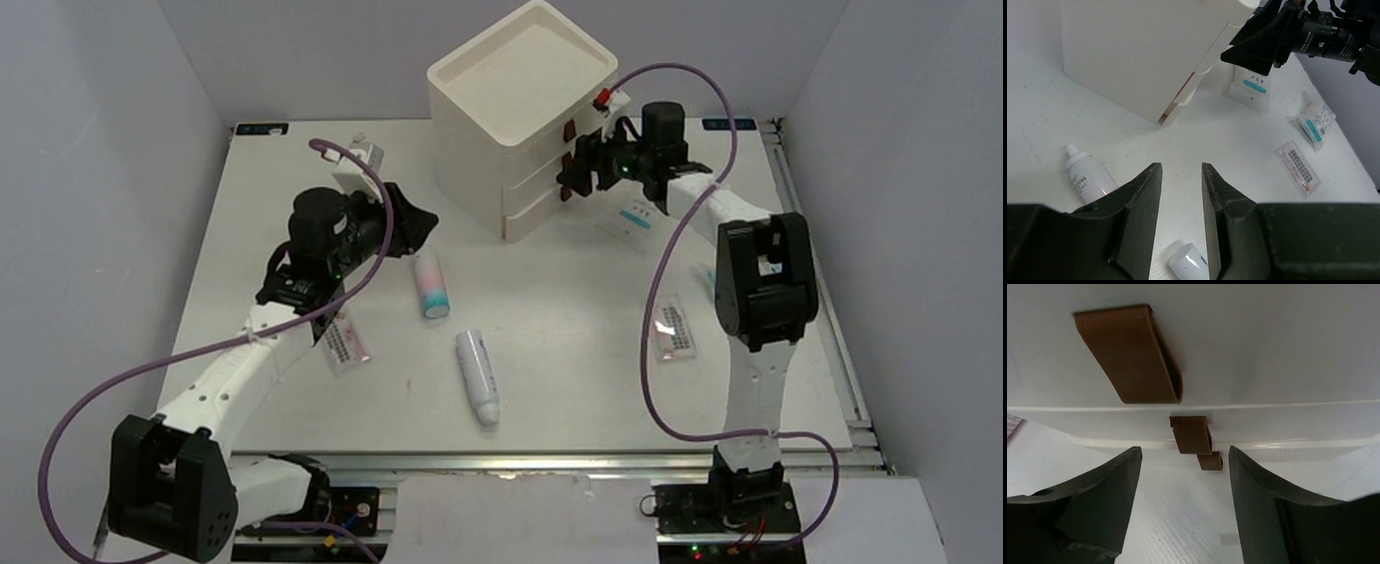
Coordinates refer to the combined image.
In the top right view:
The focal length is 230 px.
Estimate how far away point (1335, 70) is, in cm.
68.5
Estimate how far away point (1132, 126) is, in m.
0.387
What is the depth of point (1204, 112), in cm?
46.5
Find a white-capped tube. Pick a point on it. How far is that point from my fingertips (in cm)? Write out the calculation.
Where the fingertips would meet: pixel (1180, 168), depth ~ 14.9 cm
White-capped tube: pixel (1088, 175), depth ~ 29.1 cm
Ahead = object depth - fingertip depth = 29.1 - 14.9 = 14.2 cm
Right of the fingertips ~ -12.4 cm
Down from the fingertips ~ 2.6 cm
Distance = sqrt(ahead**2 + right**2 + down**2) = sqrt(14.2**2 + (-12.4)**2 + 2.6**2) = 19.0 cm
